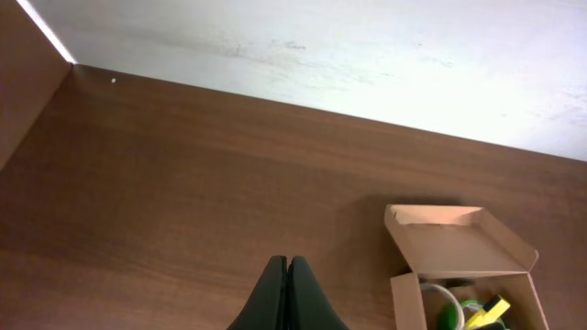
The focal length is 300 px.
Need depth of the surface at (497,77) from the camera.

Approx. 21 in

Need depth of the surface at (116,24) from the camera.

Approx. 23 in

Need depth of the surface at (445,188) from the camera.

Approx. 25 in

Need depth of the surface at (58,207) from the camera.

Approx. 22 in

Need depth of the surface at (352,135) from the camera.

Approx. 27 in

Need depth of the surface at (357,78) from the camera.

Approx. 23 in

